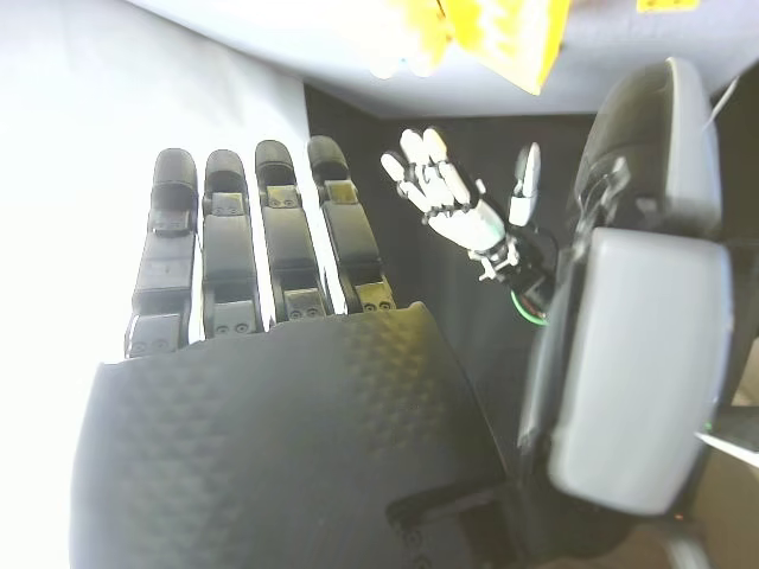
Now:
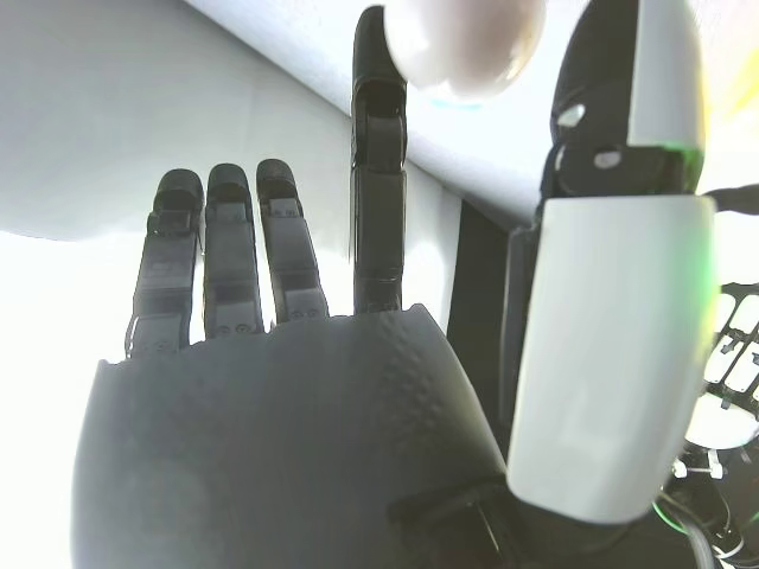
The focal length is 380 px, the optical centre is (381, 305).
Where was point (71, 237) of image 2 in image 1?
out of view
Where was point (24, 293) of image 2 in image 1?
out of view
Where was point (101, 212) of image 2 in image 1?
out of view
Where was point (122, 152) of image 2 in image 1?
out of view
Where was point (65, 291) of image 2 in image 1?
out of view
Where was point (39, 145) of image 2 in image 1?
out of view
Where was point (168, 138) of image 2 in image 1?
out of view
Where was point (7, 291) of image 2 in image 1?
out of view
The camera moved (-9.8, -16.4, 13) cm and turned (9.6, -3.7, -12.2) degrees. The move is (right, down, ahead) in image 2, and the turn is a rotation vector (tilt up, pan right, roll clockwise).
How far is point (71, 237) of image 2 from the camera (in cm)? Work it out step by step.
Match in image 1: out of view, so can't triangulate
Depth ≈ 19.3 cm
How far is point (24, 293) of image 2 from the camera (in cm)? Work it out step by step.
Match in image 1: out of view, so can't triangulate
Depth ≈ 18.0 cm
